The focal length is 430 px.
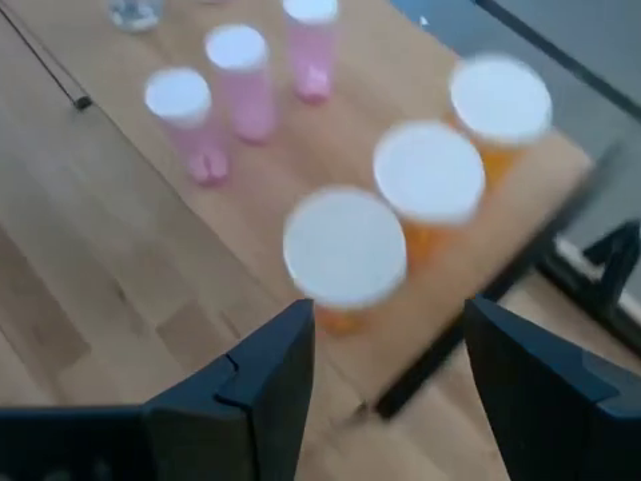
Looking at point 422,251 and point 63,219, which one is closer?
point 422,251

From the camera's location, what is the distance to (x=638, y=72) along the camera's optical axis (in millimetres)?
1596

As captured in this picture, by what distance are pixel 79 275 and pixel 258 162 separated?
224 mm

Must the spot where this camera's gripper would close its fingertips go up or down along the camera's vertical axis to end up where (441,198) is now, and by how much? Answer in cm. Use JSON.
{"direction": "up", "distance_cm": 3.5}

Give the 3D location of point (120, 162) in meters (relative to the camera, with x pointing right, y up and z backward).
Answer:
(-0.187, 0.074, -0.424)

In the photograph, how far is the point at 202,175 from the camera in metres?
0.24

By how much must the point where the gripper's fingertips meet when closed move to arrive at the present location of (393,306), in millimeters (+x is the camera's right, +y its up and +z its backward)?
(17, -15, -108)

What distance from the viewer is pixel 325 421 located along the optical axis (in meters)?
0.33

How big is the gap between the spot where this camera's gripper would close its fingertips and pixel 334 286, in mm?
46

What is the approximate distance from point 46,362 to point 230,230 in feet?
0.74

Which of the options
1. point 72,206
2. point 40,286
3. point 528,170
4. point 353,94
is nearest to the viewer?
point 528,170

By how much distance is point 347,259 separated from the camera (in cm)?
15.6

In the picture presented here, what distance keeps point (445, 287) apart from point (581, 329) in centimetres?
21.8

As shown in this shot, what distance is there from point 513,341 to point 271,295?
15.8 cm

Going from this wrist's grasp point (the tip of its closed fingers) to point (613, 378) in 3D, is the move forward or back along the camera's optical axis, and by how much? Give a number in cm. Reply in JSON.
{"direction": "back", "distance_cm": 4.6}

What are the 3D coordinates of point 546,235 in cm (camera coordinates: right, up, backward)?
(10.7, 0.2, -19.5)

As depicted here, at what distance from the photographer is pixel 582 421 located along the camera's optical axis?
5.8 centimetres

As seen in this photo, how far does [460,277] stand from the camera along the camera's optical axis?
0.22 m

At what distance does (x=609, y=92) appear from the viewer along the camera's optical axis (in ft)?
5.10

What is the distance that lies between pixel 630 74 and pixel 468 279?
6.271 feet

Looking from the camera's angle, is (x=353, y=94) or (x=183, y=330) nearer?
(x=353, y=94)

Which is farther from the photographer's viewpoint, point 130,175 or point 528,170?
point 130,175

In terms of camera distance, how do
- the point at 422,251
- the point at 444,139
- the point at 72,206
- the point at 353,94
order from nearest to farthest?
the point at 444,139, the point at 422,251, the point at 353,94, the point at 72,206

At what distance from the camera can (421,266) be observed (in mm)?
222

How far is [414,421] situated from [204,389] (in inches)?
11.99

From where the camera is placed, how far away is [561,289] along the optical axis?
0.37 m

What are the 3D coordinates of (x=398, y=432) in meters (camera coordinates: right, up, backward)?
(0.060, -0.147, -0.326)
